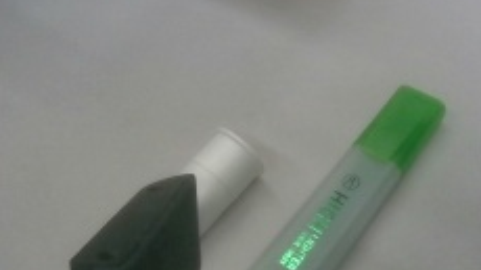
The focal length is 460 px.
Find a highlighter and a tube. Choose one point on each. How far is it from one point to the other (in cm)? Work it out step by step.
Highlighter: at (337, 208), depth ≈ 17.3 cm
Tube: at (222, 172), depth ≈ 17.7 cm
Difference in the image plane ≈ 4.6 cm
Depth difference = 17.7 - 17.3 = 0.4 cm
Straight-line distance = √(difference in the image plane² + depth difference²) = √(4.6² + 0.4²) = 4.6 cm
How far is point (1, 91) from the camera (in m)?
0.247
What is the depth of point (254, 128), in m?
0.215
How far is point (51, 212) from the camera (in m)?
0.203
